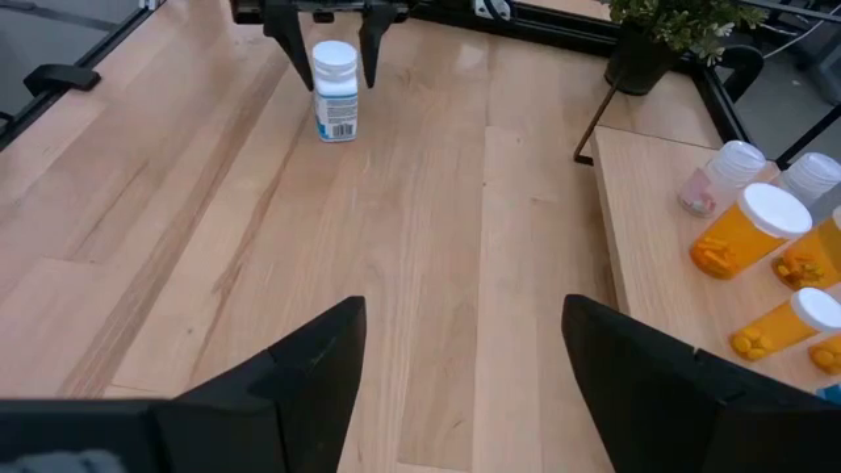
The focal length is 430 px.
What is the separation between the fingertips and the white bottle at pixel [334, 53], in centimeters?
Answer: 33.0 cm
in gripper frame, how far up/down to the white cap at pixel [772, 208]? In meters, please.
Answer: 0.026 m down
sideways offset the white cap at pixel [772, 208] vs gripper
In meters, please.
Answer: 0.227 m to the right
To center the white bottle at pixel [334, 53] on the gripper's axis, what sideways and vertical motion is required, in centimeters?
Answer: 8.8 cm to the left / 7.7 cm up
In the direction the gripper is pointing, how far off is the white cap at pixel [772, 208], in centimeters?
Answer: 18.0 cm
